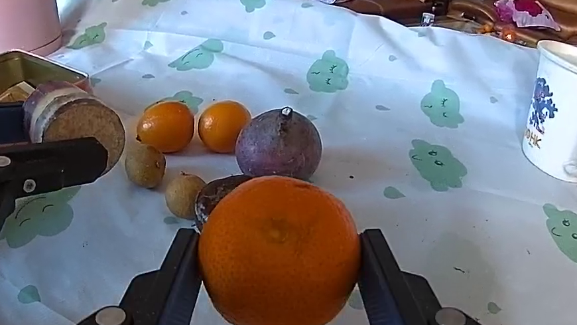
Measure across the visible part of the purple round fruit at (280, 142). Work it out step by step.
Real span ≈ 5.0 cm
Edges: (237, 139), (321, 145)
Apparent span = sqrt((321 - 237)^2 + (145 - 139)^2) = 84 px
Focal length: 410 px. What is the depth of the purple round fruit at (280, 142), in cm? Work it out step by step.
Distance from the camera = focal length * real span / apparent span = 410 * 5.0 / 84 = 24.4 cm
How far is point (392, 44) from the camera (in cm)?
41.9
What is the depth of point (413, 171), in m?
0.28
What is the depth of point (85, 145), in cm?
14.3
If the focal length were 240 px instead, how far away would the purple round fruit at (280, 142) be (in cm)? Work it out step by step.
Distance from the camera = focal length * real span / apparent span = 240 * 5.0 / 84 = 14.3 cm
